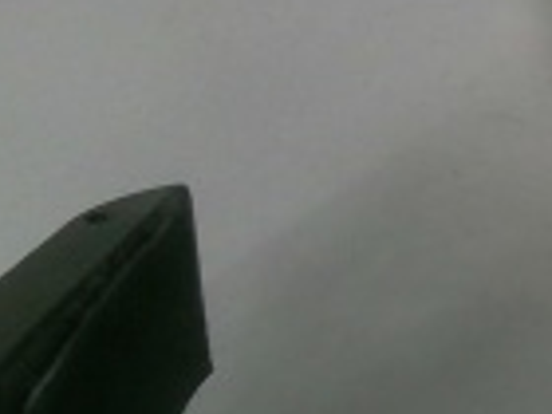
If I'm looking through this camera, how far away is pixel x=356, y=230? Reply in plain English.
From the lens, pixel x=356, y=230 is about 14 centimeters away.
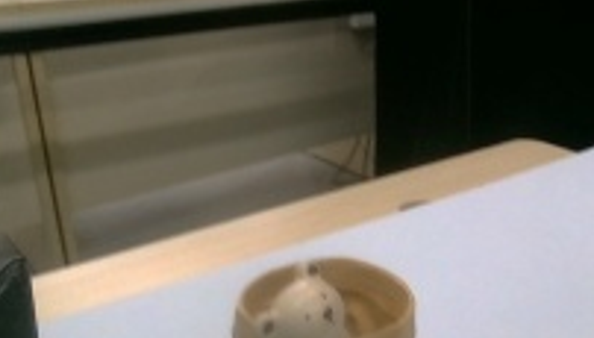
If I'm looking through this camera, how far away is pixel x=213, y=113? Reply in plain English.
From the lens, pixel x=213, y=113 is about 172 centimeters away.
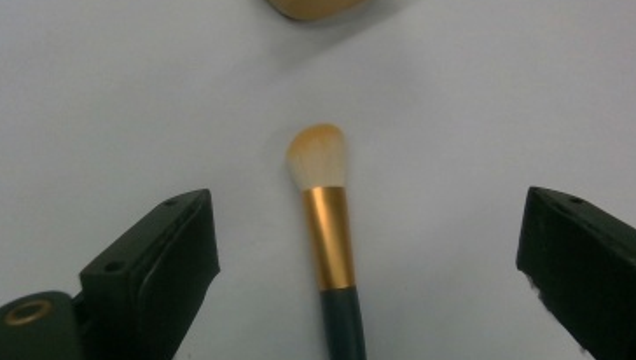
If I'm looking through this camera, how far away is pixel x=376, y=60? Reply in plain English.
From the lens, pixel x=376, y=60 is about 22 centimeters away.
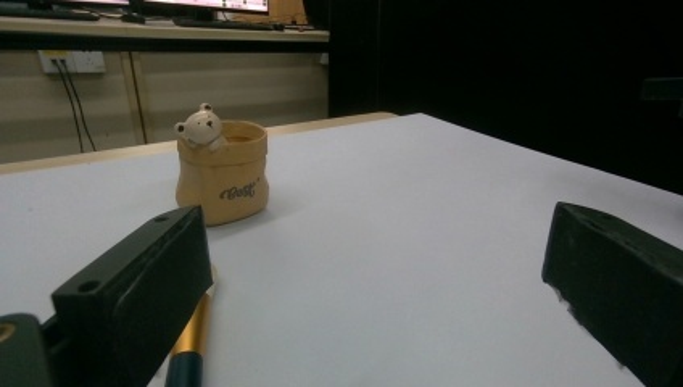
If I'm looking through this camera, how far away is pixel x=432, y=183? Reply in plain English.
From the lens, pixel x=432, y=183 is about 44 centimeters away.
